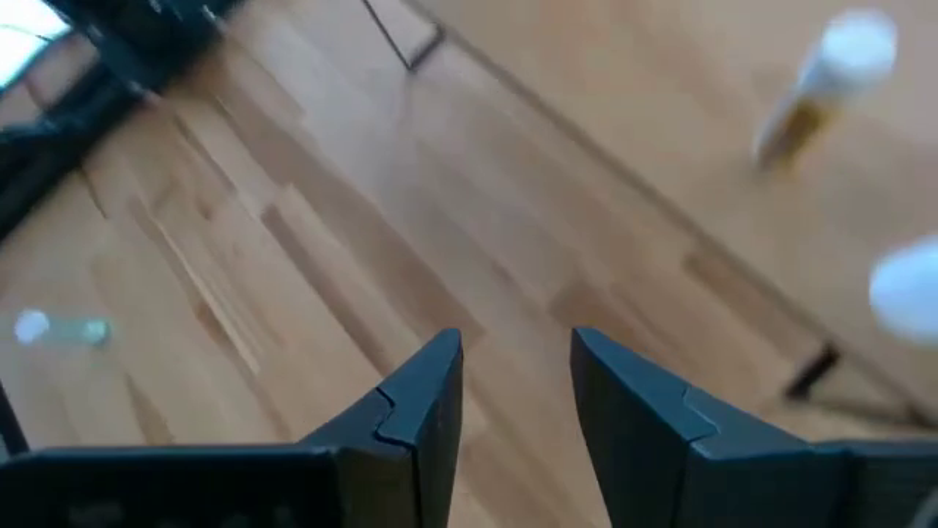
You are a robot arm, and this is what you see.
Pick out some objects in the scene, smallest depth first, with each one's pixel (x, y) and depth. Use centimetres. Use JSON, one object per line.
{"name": "white round object", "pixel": [856, 52], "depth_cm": 13.3}
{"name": "amber bottle with white cap", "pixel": [856, 50], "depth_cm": 13.3}
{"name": "white round object", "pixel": [903, 295], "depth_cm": 16.2}
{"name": "white round object", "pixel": [31, 326], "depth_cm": 40.4}

